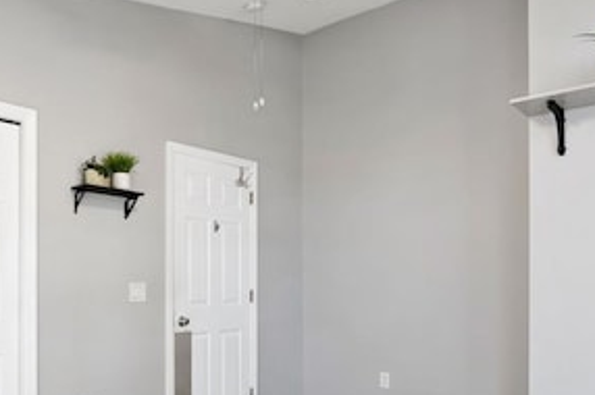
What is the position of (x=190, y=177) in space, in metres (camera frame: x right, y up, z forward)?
(-0.75, 0.12, 4.19)

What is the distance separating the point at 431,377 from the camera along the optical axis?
4.25 metres

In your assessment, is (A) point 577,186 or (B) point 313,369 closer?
(A) point 577,186

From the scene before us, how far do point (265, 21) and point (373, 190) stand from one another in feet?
4.83

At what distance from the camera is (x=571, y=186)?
10.9 ft

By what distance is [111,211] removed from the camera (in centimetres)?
361

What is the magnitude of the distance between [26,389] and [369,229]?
2.70m

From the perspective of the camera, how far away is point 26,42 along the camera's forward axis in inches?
131

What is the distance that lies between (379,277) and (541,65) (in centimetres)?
181

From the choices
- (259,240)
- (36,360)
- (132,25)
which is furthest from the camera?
(259,240)

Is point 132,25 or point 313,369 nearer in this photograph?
point 132,25

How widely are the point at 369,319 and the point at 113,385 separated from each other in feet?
6.56

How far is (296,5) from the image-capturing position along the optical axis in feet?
14.6

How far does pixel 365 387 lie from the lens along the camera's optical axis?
14.9 feet

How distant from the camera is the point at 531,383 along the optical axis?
10.8ft

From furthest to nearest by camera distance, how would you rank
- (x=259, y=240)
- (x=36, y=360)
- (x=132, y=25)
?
1. (x=259, y=240)
2. (x=132, y=25)
3. (x=36, y=360)

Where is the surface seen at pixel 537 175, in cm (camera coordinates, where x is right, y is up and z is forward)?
(123, 9, 343)

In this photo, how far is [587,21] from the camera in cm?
336

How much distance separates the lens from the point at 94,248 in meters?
3.49

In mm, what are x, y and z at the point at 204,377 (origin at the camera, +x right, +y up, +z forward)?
(-652, -1261, 4095)

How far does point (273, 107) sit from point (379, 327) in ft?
6.23

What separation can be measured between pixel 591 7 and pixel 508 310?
1.76 meters

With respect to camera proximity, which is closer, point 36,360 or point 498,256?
point 36,360
